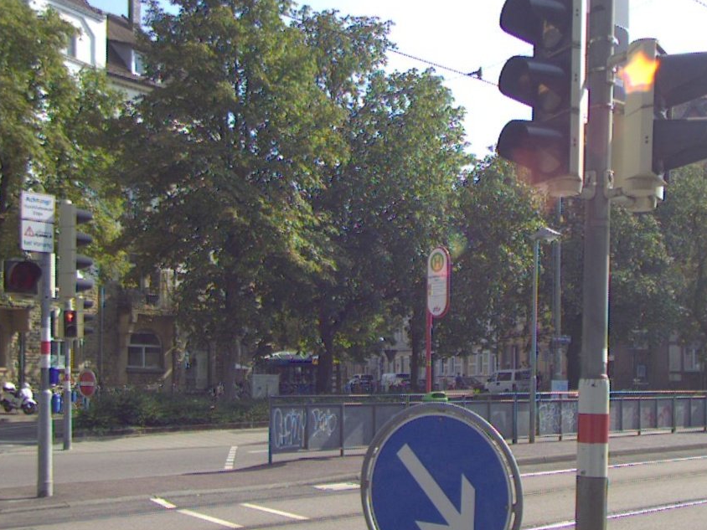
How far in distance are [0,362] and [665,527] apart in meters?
32.9

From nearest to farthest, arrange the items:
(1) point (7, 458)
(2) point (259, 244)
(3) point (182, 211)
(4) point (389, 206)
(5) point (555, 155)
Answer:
(5) point (555, 155) → (1) point (7, 458) → (2) point (259, 244) → (3) point (182, 211) → (4) point (389, 206)

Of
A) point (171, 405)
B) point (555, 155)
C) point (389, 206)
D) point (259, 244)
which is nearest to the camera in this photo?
point (555, 155)

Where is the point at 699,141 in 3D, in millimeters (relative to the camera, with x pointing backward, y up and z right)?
(-3638, 495, 1469)

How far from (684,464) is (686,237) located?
82.6 ft

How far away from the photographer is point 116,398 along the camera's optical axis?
1988cm

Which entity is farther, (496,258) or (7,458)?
(496,258)

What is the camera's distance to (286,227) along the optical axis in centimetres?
2225

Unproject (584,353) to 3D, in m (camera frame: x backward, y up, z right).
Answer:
(-55.26, -5.73, 15.40)

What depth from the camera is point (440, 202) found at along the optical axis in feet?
94.7

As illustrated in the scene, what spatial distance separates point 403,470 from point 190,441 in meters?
14.7

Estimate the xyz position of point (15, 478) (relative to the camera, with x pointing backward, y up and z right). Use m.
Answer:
(-9.94, -2.55, -4.21)

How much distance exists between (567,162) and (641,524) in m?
5.25

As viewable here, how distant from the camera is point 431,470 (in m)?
2.99

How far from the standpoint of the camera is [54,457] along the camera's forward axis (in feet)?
43.6

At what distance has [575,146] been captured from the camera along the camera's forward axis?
325cm

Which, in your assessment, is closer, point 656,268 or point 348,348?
point 656,268

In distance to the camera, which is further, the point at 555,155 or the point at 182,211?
the point at 182,211

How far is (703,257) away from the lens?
3997cm

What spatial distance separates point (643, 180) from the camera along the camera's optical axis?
3.57 m

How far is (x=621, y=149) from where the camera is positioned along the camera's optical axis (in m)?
3.61

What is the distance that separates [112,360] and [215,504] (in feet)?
109

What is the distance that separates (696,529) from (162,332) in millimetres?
37579
